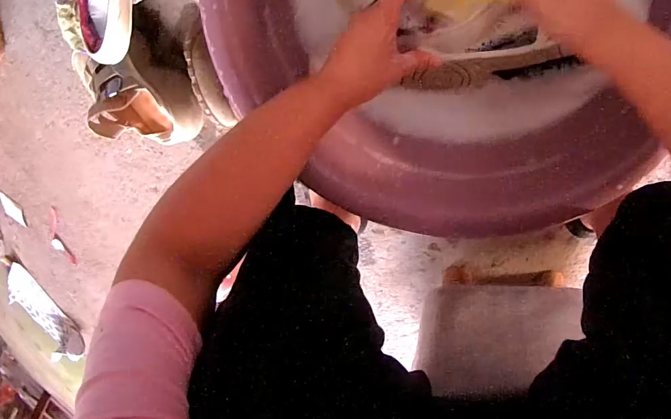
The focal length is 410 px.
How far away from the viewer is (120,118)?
20.70 inches

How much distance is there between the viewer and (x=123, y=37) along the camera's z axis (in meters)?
0.361

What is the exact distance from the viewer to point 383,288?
26.58 inches

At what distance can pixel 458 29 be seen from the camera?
0.327 meters

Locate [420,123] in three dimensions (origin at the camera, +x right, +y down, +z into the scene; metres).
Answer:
(0.087, -0.089, 0.410)

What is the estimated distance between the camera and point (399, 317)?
70.8 cm

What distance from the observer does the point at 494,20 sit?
321 millimetres

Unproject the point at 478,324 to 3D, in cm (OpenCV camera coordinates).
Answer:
(16.8, 14.7, 47.6)

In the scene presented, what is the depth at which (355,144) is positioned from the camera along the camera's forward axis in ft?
1.320

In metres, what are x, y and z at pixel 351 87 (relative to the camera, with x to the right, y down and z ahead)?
(0.011, -0.096, 0.317)

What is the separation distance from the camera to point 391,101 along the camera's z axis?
417mm

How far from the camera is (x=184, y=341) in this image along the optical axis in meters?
0.219
